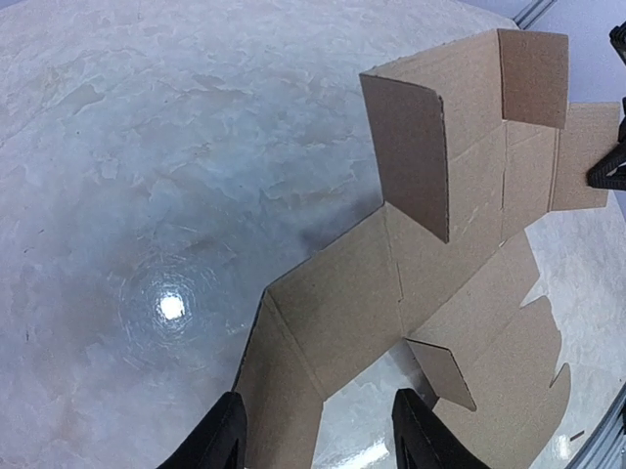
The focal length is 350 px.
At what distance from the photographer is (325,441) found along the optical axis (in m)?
0.21

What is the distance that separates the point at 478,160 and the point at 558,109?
0.06 m

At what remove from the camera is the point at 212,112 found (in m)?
0.26

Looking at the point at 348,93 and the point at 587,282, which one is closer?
the point at 348,93

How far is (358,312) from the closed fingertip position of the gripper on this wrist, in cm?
7.5

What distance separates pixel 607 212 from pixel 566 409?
0.36 m

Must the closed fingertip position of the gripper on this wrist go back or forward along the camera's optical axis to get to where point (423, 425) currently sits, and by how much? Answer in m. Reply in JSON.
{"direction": "back", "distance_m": 0.023}

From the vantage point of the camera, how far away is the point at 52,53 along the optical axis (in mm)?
227

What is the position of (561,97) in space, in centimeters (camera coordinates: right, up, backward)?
(13.6, 7.6, -14.5)

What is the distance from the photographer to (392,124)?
4.49 inches

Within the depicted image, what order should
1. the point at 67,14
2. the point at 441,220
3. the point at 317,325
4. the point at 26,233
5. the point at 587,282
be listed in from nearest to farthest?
the point at 441,220
the point at 317,325
the point at 26,233
the point at 67,14
the point at 587,282

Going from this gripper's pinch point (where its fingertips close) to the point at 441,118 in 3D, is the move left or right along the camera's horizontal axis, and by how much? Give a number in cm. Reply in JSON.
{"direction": "right", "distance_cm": 3.8}

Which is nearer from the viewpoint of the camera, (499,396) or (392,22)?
(499,396)

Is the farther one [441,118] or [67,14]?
[67,14]

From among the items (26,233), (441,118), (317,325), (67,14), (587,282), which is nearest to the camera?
(441,118)

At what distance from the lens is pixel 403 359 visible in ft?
0.81

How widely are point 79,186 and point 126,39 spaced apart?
0.16 metres

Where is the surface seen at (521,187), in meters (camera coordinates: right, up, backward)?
(0.150, 0.035, -0.217)

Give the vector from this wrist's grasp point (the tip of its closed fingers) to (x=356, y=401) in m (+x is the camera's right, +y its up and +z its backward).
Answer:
(0.029, -0.067, -0.131)

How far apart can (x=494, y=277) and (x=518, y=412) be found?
145 mm

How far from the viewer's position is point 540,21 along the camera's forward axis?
0.57 m

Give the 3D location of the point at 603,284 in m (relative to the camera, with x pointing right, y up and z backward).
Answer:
(0.423, -0.073, -0.377)

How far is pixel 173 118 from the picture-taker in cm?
24.7

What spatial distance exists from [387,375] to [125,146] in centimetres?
26.1

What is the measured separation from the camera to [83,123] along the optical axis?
0.726ft

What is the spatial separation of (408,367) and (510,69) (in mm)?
217

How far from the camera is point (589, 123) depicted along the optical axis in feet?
0.63
